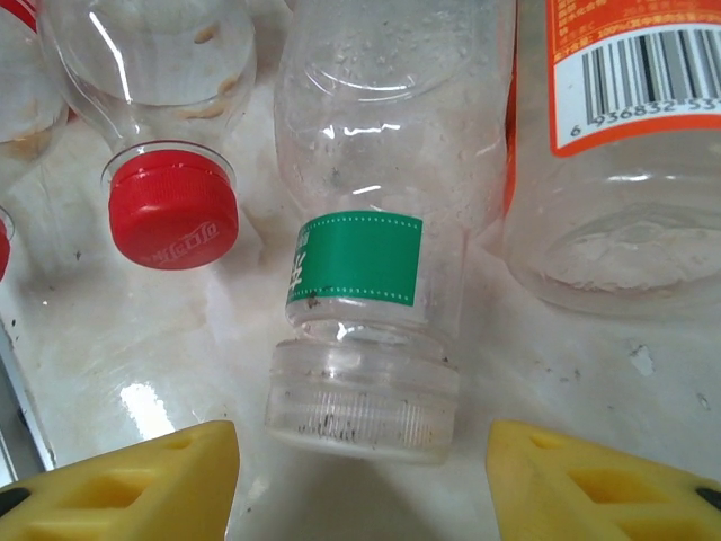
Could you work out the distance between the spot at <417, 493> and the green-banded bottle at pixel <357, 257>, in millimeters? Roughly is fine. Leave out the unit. 62
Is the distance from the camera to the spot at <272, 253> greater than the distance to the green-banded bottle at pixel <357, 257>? yes
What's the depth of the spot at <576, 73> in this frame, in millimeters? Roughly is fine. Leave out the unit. 90
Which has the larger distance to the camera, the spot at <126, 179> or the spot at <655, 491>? spot at <126, 179>
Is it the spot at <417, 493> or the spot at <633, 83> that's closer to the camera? spot at <633, 83>
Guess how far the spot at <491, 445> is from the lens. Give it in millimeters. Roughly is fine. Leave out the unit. 91
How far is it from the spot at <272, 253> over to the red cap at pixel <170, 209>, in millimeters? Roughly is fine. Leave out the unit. 45
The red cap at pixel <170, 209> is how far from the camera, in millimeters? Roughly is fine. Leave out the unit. 99
